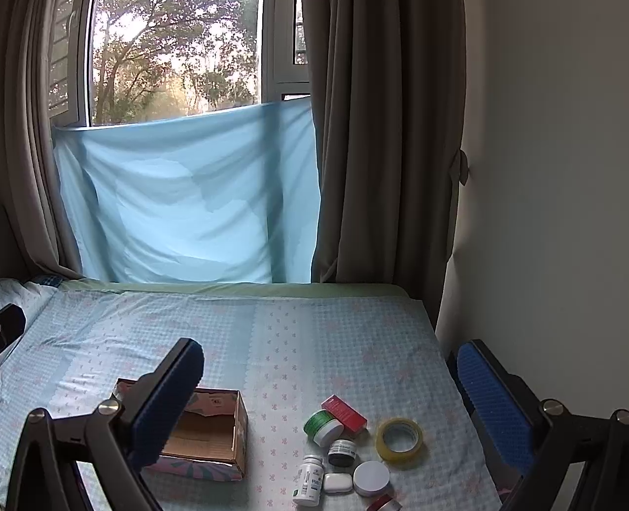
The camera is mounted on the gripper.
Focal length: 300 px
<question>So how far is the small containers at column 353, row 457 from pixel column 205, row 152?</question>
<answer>110.0 cm</answer>
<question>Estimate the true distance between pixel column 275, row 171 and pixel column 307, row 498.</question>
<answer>104.6 cm</answer>
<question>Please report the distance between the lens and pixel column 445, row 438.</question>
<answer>52.6 cm</answer>
